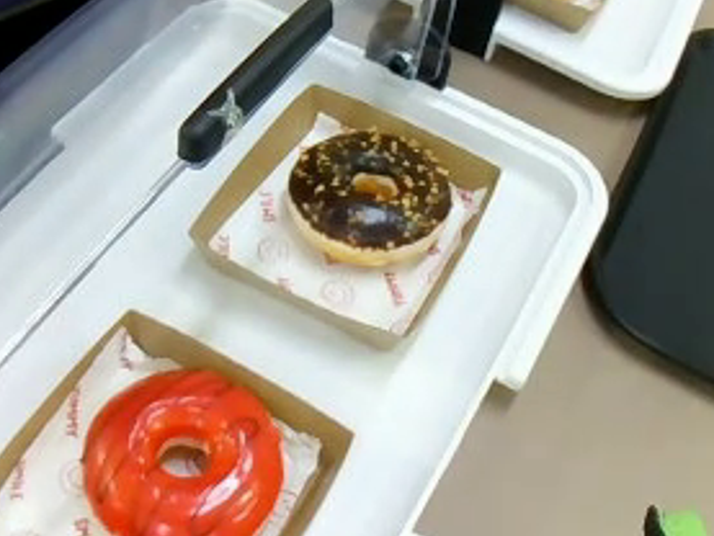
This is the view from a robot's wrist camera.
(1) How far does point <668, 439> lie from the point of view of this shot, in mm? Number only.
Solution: 488
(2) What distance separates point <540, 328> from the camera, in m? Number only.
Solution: 0.495
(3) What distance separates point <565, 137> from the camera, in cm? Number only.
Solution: 61.7
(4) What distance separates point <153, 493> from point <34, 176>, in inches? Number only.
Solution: 8.8
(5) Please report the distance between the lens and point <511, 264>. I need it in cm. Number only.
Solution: 53.6
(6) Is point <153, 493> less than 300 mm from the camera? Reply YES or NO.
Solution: NO
